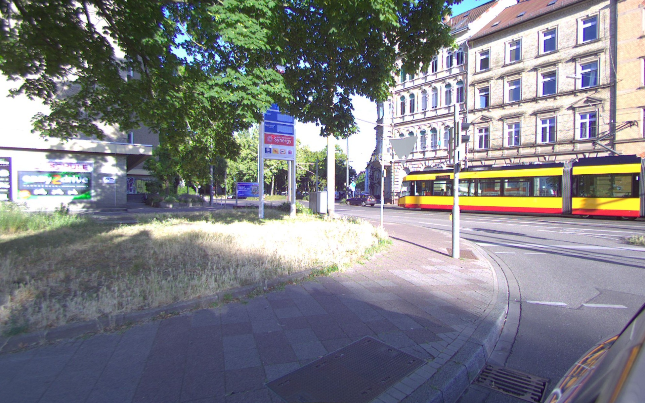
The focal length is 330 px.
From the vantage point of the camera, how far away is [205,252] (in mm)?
6344

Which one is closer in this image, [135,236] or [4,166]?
[135,236]

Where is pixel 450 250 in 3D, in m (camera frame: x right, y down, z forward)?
(3.38, 1.29, 8.49)

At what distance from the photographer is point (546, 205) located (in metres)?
20.8

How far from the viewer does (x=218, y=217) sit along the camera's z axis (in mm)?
13683

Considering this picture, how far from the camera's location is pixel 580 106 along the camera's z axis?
1017 inches

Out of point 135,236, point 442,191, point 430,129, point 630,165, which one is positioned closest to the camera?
point 135,236

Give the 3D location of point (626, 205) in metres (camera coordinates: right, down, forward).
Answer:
(16.57, 0.42, 17.95)

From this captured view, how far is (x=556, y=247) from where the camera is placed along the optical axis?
912 cm

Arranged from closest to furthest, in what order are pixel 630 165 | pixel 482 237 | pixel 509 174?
1. pixel 482 237
2. pixel 630 165
3. pixel 509 174

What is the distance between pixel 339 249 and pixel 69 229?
7545 millimetres

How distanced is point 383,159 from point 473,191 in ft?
58.3

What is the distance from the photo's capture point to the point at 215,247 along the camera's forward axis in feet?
22.1

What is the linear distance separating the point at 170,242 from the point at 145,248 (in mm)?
801

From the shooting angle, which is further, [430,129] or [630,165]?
[430,129]

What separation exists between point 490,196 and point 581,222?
7899mm

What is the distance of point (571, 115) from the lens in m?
26.3

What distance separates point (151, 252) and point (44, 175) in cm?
1872

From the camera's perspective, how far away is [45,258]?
532 cm

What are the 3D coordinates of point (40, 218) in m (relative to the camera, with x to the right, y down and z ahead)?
(-8.33, 0.60, 10.01)

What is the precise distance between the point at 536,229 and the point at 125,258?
14.0 meters

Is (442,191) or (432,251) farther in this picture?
(442,191)

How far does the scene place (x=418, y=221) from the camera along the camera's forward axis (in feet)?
56.7
